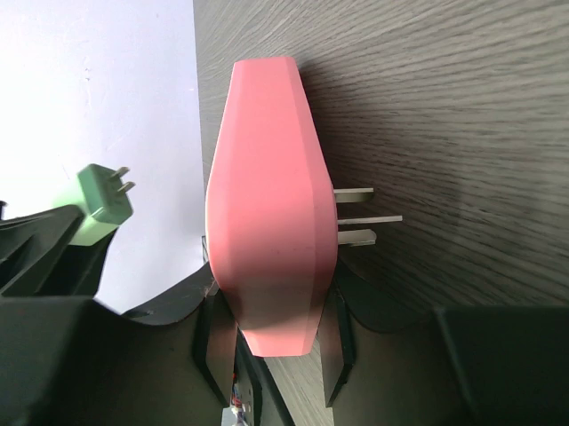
Operator: Distance of the point at (x=460, y=280) from the lens? Tell me briefly.
Robot: The point at (x=460, y=280) sits about 9.4 cm away.
Operator: The point at (x=492, y=113) and the point at (x=300, y=377): which one is nearer to the camera? Tell me briefly.
Robot: I'd say the point at (x=492, y=113).
Operator: Depth of the point at (x=288, y=48) from the viewer? Tell me briefly.
Robot: The camera is 19.3 cm from the point at (x=288, y=48).
